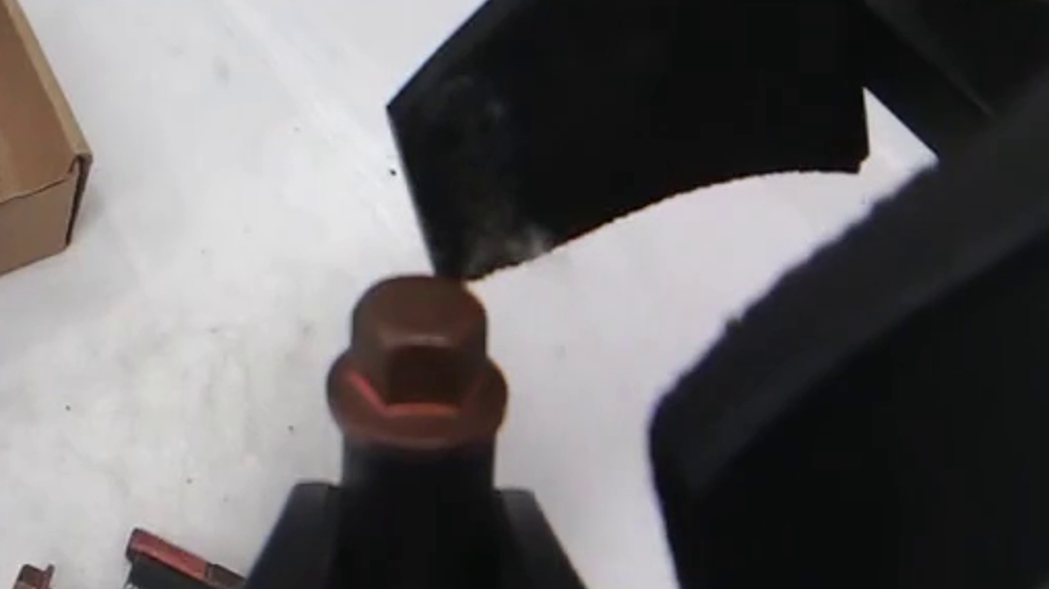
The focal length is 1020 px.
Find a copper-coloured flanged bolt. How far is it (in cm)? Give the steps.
Position in the image: (414, 385)
Edge pixels: (418, 277), (418, 449)
Size in the image = 449 − 277 = 172 px
Actual size ≈ 1.6 cm
Distance = focal length × actual size ÷ size in the image = 1020 × 1.6 ÷ 172 = 9.5 cm
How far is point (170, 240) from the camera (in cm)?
35.9
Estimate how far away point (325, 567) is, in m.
0.097
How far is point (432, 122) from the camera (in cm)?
12.6
